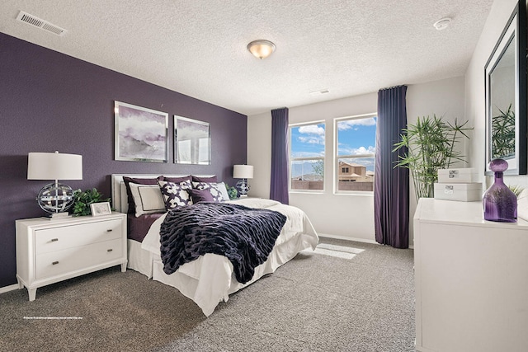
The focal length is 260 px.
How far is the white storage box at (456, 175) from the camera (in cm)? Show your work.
Opposite edges: (437, 175), (476, 175)
Physical size ≈ 33.5 cm
Size in the image = 476 − 437 = 39 px
Depth = focal length × physical size ÷ size in the image = 260 × 33.5 ÷ 39 = 223.3 cm
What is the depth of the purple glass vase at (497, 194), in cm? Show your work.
Opposite edges: (500, 158), (499, 222)
Physical size ≈ 27.8 cm
Size in the image = √((500 − 499)² + (222 − 158)²) = 64 px
Depth = focal length × physical size ÷ size in the image = 260 × 27.8 ÷ 64 = 112.9 cm
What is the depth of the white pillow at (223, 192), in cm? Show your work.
Opposite edges: (220, 182), (226, 200)
Physical size ≈ 31.2 cm
Size in the image = √((226 − 220)² + (200 − 182)²) = 19 px
Depth = focal length × physical size ÷ size in the image = 260 × 31.2 ÷ 19 = 426.9 cm
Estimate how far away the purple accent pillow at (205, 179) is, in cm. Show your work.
Opposite edges: (191, 179), (217, 179)
Physical size ≈ 41.9 cm
Size in the image = 217 − 191 = 26 px
Depth = focal length × physical size ÷ size in the image = 260 × 41.9 ÷ 26 = 419.0 cm
